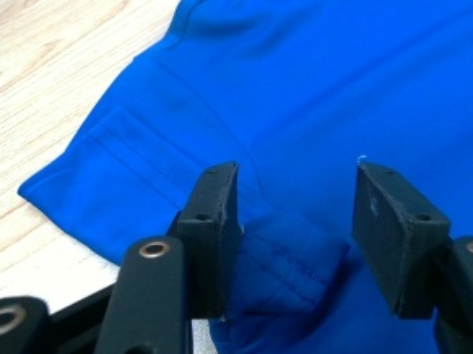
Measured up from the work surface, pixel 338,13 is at 0.000 metres.
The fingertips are 0.016 metres off the work surface.
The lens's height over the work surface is 0.118 metres.
